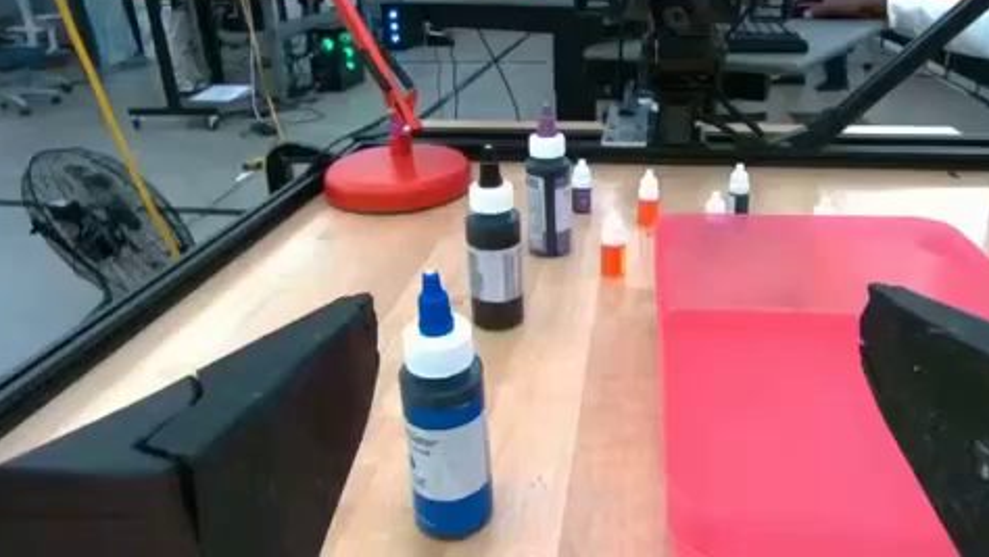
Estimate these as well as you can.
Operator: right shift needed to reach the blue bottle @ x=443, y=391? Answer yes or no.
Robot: No.
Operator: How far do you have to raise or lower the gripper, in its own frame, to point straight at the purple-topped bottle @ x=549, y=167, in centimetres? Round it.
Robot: down: 11
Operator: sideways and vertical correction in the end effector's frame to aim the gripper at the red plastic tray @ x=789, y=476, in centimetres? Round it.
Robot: right: 10, then down: 19
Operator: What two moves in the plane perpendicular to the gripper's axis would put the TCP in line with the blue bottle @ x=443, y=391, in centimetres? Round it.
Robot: left: 5, then down: 11
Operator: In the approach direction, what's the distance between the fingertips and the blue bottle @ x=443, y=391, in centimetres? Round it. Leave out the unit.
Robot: 13
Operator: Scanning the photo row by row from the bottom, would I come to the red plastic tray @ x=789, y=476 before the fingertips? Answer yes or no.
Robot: Yes.
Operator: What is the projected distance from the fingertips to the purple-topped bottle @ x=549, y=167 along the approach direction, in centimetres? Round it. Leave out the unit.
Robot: 39
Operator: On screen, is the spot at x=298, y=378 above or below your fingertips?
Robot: Below.
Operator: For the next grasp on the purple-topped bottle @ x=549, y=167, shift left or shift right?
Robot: left
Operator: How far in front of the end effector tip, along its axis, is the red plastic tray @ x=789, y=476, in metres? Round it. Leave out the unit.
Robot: 0.16
